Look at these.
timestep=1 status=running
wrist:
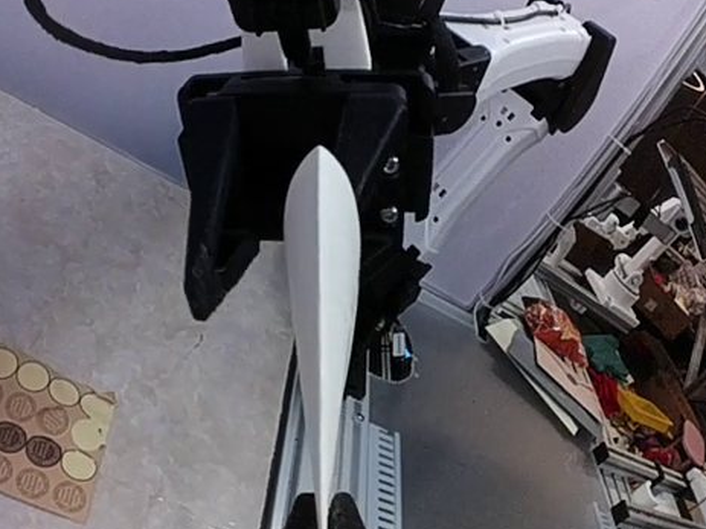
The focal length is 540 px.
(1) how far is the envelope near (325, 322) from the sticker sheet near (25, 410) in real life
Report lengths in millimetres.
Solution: 353
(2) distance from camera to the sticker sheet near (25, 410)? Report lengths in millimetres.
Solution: 341
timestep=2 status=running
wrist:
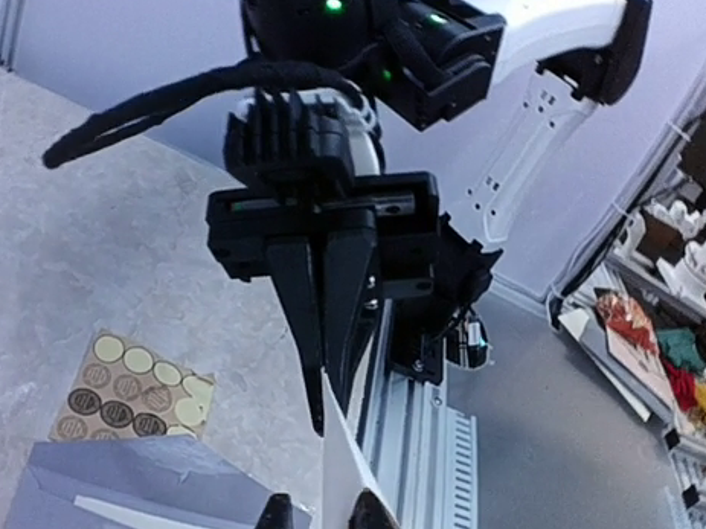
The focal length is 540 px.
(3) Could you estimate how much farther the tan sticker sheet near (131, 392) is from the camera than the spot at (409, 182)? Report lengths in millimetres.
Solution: 191
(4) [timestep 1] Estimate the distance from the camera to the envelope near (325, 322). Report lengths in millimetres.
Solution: 100
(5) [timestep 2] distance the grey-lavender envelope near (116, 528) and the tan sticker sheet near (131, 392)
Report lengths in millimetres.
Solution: 122
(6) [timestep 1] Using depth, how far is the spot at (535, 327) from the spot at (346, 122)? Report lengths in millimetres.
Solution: 815
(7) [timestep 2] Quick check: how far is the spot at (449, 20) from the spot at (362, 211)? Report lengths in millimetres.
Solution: 142
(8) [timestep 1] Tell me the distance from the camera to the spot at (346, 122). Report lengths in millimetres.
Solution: 176
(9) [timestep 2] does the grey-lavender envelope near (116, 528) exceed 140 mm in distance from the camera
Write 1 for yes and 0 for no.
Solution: 1
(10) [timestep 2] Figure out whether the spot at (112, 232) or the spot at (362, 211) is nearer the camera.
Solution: spot at (362, 211)
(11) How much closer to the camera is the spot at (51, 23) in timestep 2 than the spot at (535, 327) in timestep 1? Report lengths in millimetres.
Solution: 182
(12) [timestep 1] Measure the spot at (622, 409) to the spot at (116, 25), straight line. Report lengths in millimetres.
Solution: 2815
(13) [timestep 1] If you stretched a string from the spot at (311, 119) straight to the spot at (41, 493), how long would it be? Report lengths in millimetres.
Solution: 312
